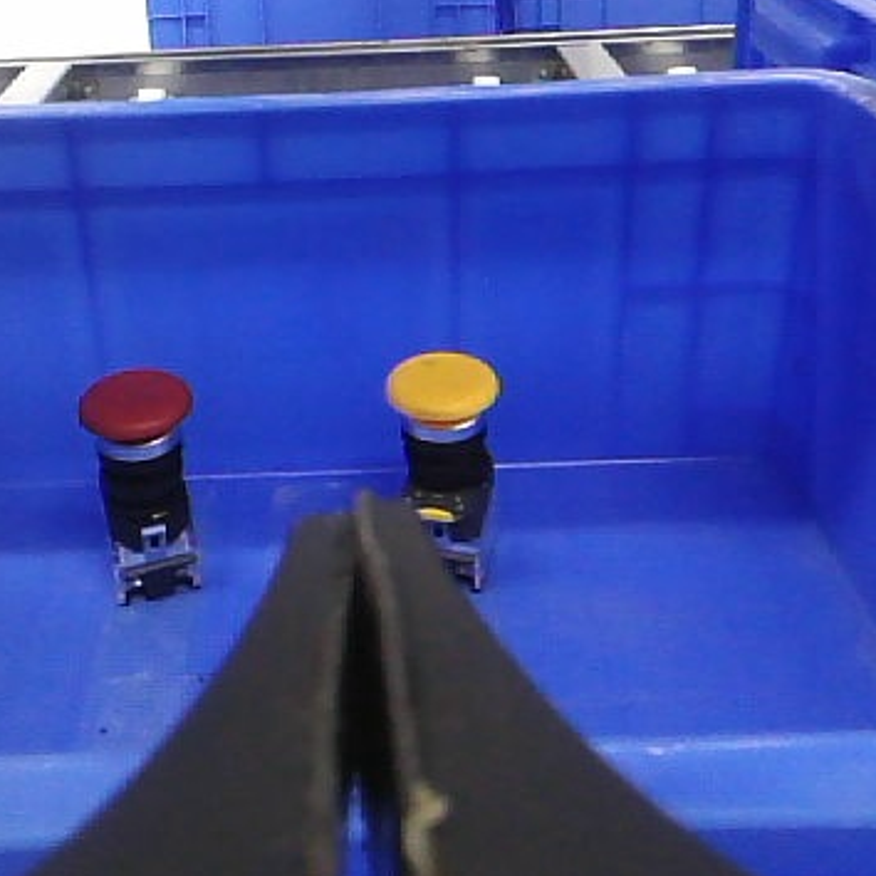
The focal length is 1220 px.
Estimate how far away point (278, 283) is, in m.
0.46
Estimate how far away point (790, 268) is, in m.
0.46
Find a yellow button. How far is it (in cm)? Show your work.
Position in the image: (441, 389)
Edge pixels: (387, 390), (501, 390)
Size in the image = 501 - 387 = 114 px
Physical size ≈ 3.8 cm
Distance = focal length * physical size / size in the image = 1220 * 3.8 / 114 = 40.7 cm
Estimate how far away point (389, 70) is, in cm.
112.2
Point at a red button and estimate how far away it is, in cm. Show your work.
Position in the image: (137, 412)
Edge pixels: (80, 405), (191, 405)
Size in the image = 191 - 80 = 111 px
Physical size ≈ 3.8 cm
Distance = focal length * physical size / size in the image = 1220 * 3.8 / 111 = 41.8 cm
